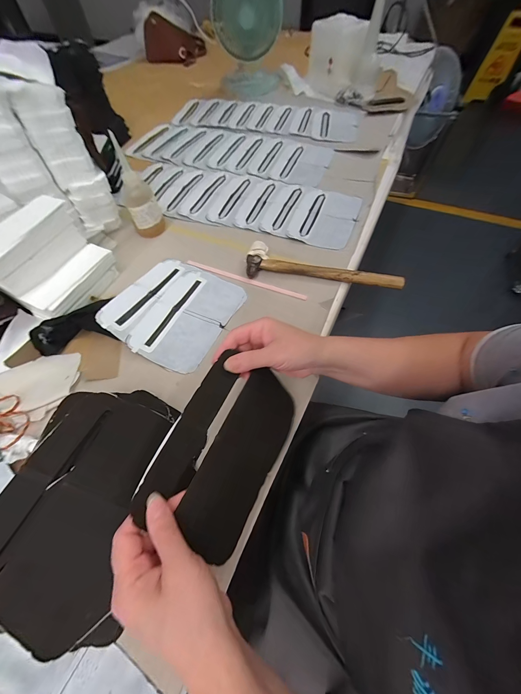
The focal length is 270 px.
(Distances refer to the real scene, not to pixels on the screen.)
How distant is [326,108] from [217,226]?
630mm

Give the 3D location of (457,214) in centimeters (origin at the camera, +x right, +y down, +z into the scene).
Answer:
(131.9, -88.9, 180.6)

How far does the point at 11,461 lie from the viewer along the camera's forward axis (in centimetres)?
34.2

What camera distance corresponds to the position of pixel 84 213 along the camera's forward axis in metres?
0.539

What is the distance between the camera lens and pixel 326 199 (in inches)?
24.21

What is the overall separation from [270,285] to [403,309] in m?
1.519

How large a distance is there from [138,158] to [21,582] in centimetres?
92.1

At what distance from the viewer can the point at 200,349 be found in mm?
431

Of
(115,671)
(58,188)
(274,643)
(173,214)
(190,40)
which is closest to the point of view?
(115,671)

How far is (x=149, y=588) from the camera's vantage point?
19.6cm

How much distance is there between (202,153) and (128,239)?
1.194 ft

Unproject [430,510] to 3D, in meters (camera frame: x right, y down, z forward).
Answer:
(0.150, 0.144, 0.237)

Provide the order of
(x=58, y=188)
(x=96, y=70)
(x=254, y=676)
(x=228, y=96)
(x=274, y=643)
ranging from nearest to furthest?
(x=254, y=676)
(x=274, y=643)
(x=58, y=188)
(x=96, y=70)
(x=228, y=96)

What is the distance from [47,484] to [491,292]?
2.043 m

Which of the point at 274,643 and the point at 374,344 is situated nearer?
the point at 374,344

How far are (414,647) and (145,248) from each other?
27.01 inches

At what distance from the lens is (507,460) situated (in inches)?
8.14

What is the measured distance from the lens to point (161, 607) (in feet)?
0.607

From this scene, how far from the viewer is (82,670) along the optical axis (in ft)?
0.821

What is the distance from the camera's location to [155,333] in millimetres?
452

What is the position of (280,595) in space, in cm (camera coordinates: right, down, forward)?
(3.1, 37.7, 40.9)

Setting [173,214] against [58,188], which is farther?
[173,214]

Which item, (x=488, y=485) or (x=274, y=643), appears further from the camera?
(x=274, y=643)
